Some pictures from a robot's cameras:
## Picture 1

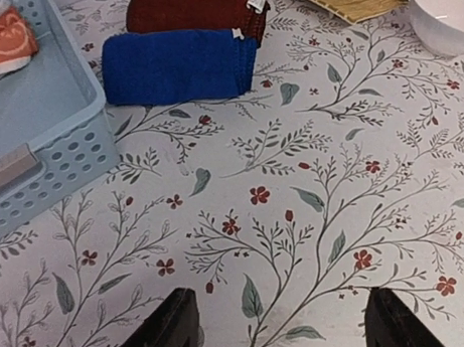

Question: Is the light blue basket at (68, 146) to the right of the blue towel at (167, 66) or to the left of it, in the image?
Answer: left

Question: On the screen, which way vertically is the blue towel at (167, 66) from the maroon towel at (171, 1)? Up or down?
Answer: down

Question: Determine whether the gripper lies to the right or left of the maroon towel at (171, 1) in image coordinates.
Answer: right

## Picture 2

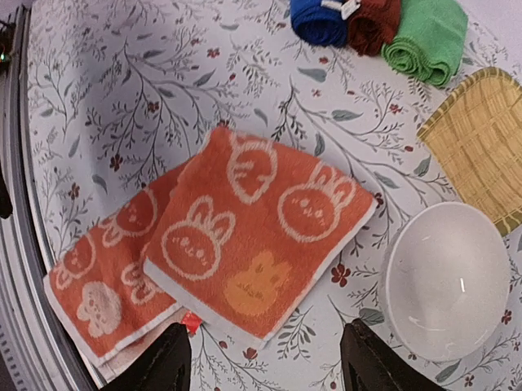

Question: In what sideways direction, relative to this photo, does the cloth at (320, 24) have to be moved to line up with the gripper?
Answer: left

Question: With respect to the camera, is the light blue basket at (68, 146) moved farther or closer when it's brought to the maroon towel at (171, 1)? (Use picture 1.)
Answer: farther

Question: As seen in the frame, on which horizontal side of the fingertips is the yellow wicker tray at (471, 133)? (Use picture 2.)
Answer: right

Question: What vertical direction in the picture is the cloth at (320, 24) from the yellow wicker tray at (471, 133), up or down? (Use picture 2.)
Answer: up

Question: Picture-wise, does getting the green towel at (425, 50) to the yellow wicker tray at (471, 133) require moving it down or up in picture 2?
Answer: down

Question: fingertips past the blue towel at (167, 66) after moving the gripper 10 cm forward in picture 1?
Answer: no

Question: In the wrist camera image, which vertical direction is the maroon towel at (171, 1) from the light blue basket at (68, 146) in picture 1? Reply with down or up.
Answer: up

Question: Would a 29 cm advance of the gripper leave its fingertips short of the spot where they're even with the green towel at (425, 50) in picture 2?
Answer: no

